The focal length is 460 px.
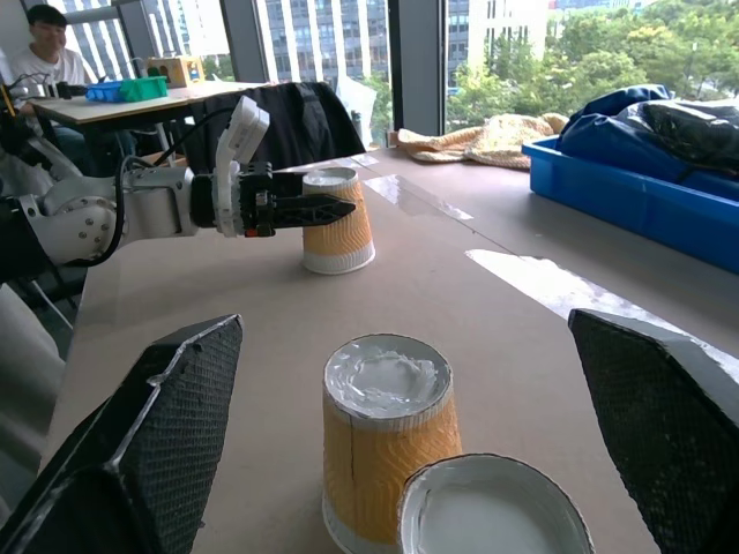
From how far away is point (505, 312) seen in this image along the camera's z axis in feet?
1.18

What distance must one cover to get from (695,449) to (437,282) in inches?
13.59

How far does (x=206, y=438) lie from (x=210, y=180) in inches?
14.00

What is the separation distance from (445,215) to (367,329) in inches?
9.22

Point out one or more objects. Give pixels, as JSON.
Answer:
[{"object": "person", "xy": [46, 46]}]

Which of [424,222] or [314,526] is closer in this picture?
[314,526]

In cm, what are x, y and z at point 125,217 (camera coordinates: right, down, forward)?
(-19.5, -4.9, 37.4)

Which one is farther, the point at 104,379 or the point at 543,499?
the point at 104,379

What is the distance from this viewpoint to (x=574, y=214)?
0.51 metres

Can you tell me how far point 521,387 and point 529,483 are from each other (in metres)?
0.15

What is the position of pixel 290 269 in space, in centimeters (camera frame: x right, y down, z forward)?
(-7.0, -0.8, 44.7)

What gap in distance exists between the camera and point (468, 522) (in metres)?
0.14

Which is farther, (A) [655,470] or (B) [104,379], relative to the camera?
(B) [104,379]

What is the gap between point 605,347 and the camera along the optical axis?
86 mm

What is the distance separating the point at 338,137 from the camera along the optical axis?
3.559 ft

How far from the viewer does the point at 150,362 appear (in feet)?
0.24

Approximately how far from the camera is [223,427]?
86mm

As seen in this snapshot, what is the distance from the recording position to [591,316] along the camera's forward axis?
0.09m
